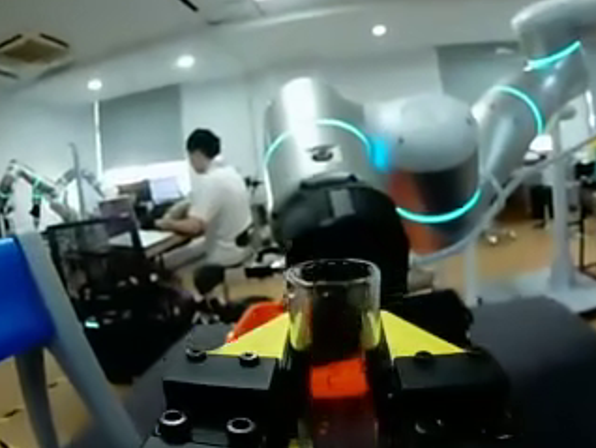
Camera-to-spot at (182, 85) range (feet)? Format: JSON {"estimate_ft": 18.0}
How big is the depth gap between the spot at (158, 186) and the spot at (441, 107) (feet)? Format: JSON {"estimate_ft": 17.7}
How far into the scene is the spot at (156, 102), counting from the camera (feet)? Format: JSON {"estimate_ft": 18.4}
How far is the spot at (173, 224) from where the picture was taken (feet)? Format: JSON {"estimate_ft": 7.8}
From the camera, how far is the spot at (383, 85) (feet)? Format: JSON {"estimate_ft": 16.5}
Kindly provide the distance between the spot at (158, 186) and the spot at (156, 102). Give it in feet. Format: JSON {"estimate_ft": 4.2}
